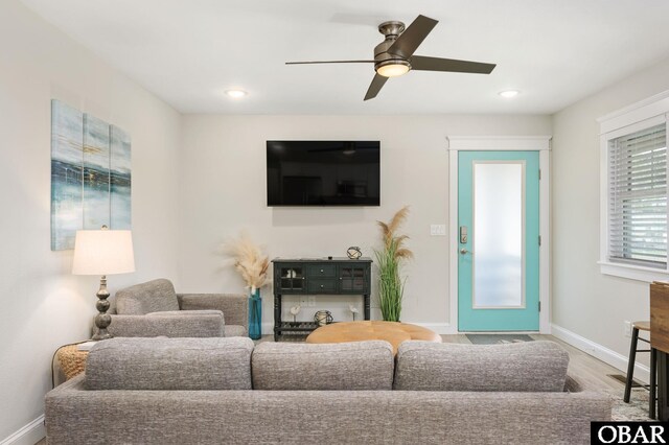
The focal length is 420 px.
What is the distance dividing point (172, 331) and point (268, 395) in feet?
4.71

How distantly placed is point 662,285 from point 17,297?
3.75 metres

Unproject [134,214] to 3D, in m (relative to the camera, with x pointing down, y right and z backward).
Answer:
(-0.07, -1.74, -3.65)

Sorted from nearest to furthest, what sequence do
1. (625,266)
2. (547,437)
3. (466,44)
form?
1. (547,437)
2. (466,44)
3. (625,266)

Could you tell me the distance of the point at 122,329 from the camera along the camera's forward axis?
2.68 m

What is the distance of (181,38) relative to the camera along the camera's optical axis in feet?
9.20

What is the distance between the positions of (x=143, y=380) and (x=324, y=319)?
125 inches

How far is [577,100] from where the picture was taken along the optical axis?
423cm

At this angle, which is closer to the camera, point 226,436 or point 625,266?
point 226,436

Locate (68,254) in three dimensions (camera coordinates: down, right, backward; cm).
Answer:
(21, -173, -273)

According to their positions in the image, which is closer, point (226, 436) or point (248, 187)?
point (226, 436)

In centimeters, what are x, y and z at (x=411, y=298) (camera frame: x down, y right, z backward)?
(87, 88, -482)

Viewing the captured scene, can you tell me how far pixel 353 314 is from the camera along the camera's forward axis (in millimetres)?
4766

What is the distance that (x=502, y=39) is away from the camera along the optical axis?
282 centimetres

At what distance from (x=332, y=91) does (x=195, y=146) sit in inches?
72.2

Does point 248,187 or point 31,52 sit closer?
point 31,52

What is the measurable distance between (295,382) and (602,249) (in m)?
3.53

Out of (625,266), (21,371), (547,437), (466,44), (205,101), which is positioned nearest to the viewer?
(547,437)

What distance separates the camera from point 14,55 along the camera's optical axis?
90.6 inches

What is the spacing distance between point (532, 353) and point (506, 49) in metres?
2.31

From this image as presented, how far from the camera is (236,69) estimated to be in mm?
3365

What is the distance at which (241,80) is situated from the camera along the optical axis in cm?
363

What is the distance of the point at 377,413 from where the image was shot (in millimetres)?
1428
